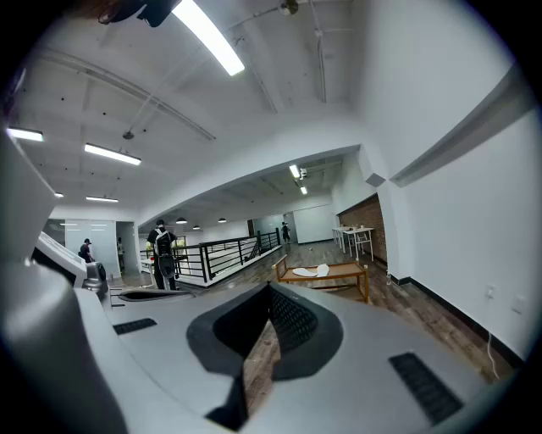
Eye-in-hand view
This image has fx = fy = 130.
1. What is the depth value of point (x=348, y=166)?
2.980 metres.
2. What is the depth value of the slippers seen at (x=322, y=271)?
0.959 metres.
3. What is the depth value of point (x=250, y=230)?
5.387 metres.
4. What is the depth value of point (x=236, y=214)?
5.806 metres.
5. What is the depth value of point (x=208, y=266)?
2.765 metres.
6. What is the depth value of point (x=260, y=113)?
2.139 metres.
